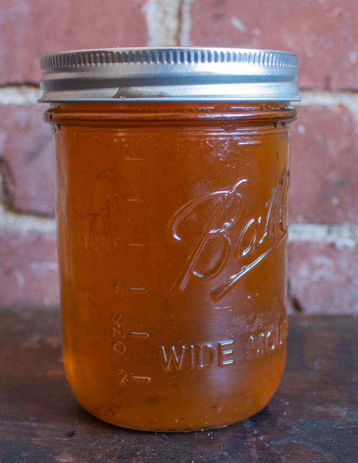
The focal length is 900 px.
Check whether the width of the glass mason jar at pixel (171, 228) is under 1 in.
No.

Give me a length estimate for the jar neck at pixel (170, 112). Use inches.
3

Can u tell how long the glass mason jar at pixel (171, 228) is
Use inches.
5

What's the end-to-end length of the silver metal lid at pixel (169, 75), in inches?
3

